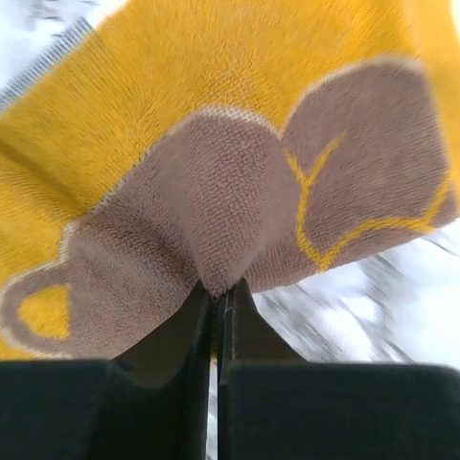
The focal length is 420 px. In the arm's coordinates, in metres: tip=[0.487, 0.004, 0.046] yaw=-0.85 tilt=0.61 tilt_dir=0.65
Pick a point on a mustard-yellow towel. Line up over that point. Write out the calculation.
Mustard-yellow towel: pixel (246, 139)
Going straight down, the gripper lands at: (219, 266)
Error right in the image ≈ 0.010 m
Error up in the image ≈ 0.051 m
Image right, in the arm's axes = (cos(yaw), sin(yaw)) = (cos(-0.85), sin(-0.85)) = (0.660, -0.751)
Image up, in the arm's axes = (-sin(yaw), cos(yaw)) = (0.751, 0.660)
Move = error right × image right + error up × image up = 0.010 × (0.660, -0.751) + 0.051 × (0.751, 0.660) = (0.045, 0.026) m
Goal = tip + move = (0.487, 0.004) + (0.045, 0.026) = (0.532, 0.030) m
Length of the move = √(0.045² + 0.026²) = 0.052 m
Already lined up (within 0.02 m)? 0.052 ≥ 0.02, so no
